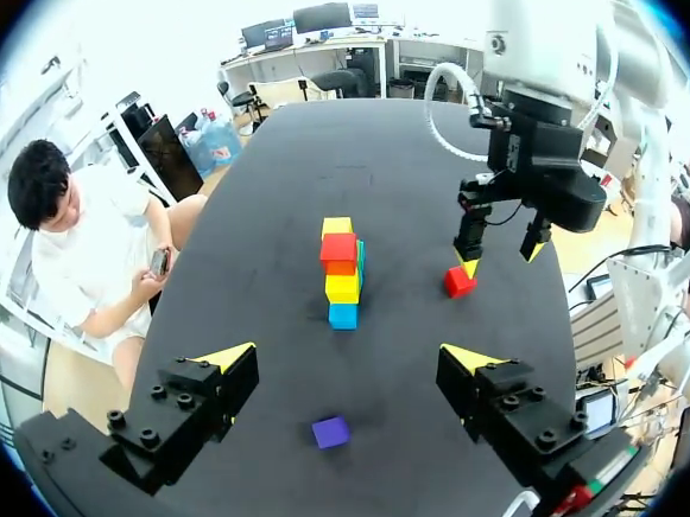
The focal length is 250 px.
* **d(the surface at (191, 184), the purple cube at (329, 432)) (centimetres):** 206
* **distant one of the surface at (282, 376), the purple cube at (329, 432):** surface at (282, 376)
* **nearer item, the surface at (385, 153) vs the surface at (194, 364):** surface at (194, 364)
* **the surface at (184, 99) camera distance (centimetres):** 166
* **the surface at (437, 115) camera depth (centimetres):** 57
